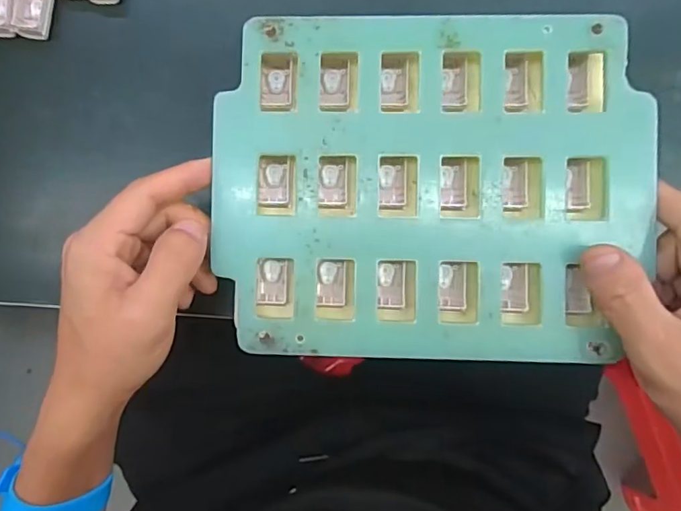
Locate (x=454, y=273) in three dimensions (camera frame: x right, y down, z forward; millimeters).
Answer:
(61, 10, 304)

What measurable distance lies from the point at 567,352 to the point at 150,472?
32.7cm

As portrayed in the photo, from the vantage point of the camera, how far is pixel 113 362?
0.807ft

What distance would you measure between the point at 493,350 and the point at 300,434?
19.4cm

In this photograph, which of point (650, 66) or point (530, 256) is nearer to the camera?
point (530, 256)

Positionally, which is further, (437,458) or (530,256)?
(437,458)

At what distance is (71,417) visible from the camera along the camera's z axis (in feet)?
0.85

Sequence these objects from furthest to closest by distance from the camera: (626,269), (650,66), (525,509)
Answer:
(525,509), (650,66), (626,269)

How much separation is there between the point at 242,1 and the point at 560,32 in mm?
203

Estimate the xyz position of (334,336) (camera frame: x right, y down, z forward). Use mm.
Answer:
(-4, 42, 283)

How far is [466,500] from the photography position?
0.38 m

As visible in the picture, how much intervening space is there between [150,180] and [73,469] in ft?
0.52

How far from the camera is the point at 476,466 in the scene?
414 millimetres

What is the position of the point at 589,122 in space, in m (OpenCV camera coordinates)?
(0.127, -0.069, 0.290)

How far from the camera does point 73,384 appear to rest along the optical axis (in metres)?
0.25

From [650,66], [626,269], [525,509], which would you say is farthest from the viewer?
[525,509]

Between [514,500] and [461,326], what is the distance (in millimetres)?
190

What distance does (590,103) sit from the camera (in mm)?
300

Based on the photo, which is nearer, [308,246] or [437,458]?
[308,246]

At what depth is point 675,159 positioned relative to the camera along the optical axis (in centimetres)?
35.7

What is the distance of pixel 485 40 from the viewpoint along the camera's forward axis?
284mm

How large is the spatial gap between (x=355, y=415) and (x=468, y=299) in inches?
7.34

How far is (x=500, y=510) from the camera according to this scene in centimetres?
38.8
